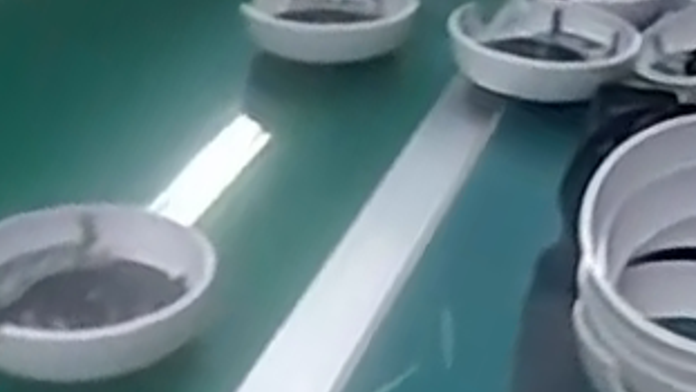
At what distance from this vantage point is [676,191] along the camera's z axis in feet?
2.040

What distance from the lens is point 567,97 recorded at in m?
0.858

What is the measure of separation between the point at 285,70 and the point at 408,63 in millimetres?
83

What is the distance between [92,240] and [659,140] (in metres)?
0.265

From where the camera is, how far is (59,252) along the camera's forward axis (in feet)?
2.149

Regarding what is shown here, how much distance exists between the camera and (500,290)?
26.31 inches

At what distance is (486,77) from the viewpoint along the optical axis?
0.872m

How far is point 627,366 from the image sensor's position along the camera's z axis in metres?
0.577

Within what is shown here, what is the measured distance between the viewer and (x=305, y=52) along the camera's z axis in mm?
919

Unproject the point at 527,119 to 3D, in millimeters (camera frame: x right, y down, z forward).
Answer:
(110, -47, 857)

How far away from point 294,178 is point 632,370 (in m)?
0.434

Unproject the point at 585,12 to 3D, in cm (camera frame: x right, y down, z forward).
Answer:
(16.1, -12.5, 94.9)

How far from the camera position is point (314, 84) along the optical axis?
0.934 metres

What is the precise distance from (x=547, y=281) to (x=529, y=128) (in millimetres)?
211

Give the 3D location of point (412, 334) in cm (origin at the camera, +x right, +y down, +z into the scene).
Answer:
(3.1, 6.7, 66.7)

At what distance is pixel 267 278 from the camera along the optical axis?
1010 mm

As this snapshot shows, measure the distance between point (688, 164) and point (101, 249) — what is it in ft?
0.894
